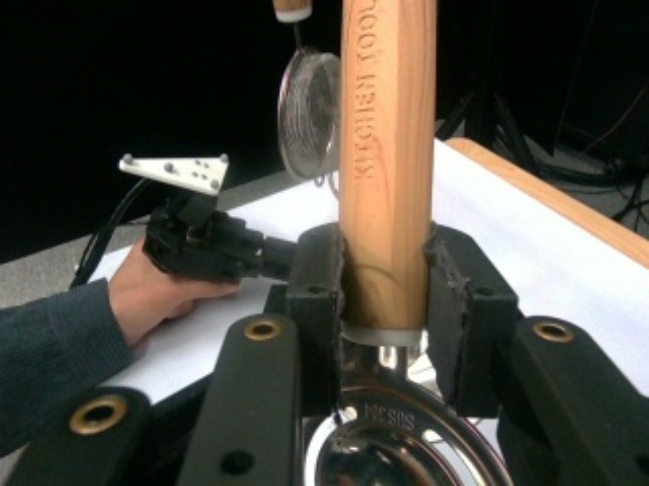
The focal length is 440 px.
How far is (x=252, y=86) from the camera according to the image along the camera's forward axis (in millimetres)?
1300

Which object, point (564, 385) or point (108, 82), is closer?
point (564, 385)

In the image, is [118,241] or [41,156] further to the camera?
[118,241]

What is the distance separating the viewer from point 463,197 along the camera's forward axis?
0.528m

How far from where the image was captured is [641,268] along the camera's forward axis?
1.363 ft

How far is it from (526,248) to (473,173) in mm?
146

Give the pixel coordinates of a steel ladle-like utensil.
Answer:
(388, 152)

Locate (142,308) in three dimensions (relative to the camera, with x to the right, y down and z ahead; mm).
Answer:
(-152, 55, 374)

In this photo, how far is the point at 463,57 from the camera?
5.494ft

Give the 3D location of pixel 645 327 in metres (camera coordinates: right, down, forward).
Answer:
(0.277, 0.073, 0.369)

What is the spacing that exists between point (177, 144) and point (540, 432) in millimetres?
1356

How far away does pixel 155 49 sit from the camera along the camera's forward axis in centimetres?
112.7

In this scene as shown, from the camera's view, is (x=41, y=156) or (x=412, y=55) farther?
(x=41, y=156)

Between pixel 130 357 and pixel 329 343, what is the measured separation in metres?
0.367

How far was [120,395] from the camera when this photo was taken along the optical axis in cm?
6.1

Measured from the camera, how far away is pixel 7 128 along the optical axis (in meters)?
1.078

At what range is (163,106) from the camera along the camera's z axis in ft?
3.998

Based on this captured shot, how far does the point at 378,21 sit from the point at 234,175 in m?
1.388
